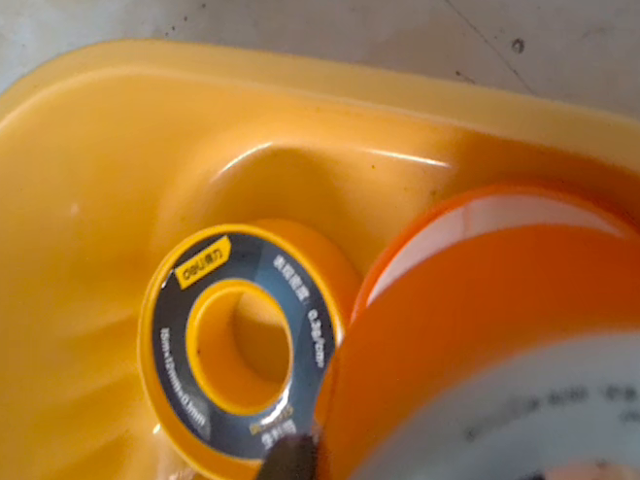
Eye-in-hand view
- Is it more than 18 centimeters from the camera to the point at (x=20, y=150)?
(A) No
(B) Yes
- A
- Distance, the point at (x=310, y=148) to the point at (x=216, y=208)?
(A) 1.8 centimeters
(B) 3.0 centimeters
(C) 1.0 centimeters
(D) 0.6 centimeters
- B
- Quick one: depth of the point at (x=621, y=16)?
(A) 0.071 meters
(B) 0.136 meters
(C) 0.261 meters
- B
